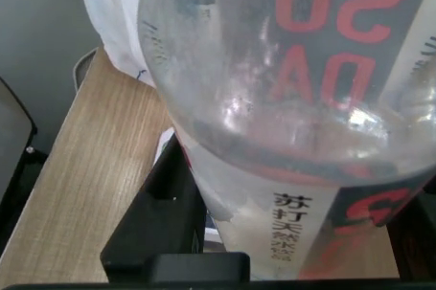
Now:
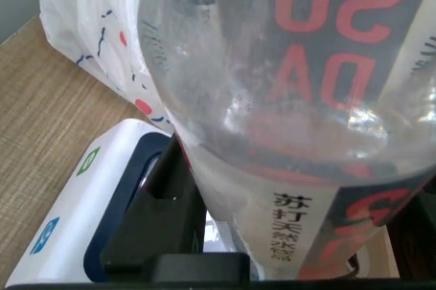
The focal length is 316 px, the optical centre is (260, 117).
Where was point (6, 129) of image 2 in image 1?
[106, 136]
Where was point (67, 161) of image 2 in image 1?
[148, 150]
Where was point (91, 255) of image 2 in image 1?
hidden
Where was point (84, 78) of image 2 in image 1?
[143, 88]
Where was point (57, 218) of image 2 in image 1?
hidden
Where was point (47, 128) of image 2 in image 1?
[130, 130]
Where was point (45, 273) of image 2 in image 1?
hidden
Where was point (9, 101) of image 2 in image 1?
[102, 116]
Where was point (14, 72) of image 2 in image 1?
[99, 94]
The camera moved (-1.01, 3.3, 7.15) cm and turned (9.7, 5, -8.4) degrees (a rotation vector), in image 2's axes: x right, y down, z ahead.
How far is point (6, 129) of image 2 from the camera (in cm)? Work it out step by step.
In image 1: (106, 136)
Lens distortion: small
Corrected for the turn = (106, 136) rotated by (-9.7, -5, 8.4) degrees = (62, 166)
Parallax in x = 62 - 6 = 56 px
Pixels from centre = 62 - 260 = -198 px
Depth = (focal length * move right - pixels from centre * move ahead) / parallax = (316 * (-1.01) - (-198) * 7.15) / 56 = (-319.16 - (-1415.7)) / 56 = 1096.54 / 56 = 19.6 cm
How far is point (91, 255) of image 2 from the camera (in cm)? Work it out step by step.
In image 1: hidden, so can't triangulate
Depth by eye ~ 14.1 cm
